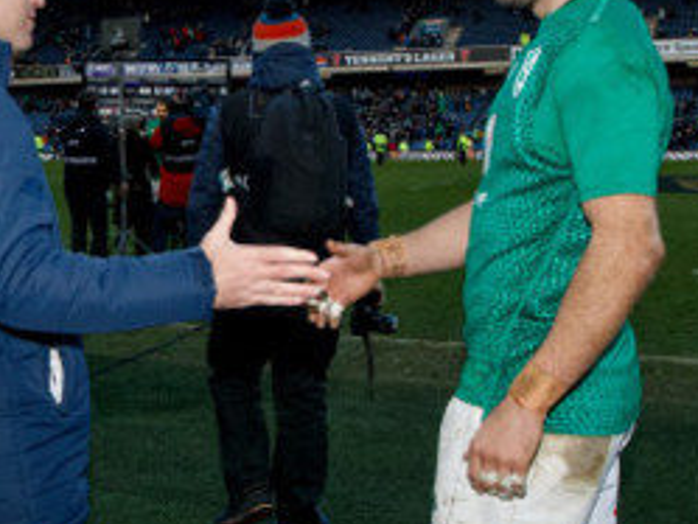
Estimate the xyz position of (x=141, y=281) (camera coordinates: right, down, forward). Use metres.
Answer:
(-0.38, 0.04, 2.11)

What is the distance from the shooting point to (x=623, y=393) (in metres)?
2.23

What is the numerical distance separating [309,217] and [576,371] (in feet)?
9.70

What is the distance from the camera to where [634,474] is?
19.0ft

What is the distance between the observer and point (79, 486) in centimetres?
229

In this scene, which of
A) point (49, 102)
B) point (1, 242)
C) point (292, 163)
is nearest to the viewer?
point (1, 242)

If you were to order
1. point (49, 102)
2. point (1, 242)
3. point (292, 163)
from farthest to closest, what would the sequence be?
point (49, 102) → point (292, 163) → point (1, 242)

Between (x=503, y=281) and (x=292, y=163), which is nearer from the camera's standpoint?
(x=503, y=281)

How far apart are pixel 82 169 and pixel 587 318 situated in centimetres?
1114

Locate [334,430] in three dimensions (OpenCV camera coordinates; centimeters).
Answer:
(-8, 101, 673)

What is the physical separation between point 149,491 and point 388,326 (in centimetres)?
165

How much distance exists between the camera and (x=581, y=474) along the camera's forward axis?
216 cm

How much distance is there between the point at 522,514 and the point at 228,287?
0.71 metres

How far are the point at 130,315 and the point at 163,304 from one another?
7 cm

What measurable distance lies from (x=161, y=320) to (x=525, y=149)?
2.48 feet

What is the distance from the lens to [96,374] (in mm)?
8343

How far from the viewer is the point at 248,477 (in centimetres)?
506

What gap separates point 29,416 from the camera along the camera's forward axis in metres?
2.18

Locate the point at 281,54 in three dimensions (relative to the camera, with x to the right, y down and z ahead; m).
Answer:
(-0.28, -0.86, 4.93)

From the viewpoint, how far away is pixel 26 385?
7.15 feet

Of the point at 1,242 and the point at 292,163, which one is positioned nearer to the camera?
the point at 1,242

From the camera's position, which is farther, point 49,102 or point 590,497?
point 49,102

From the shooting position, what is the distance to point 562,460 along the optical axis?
2.14 m
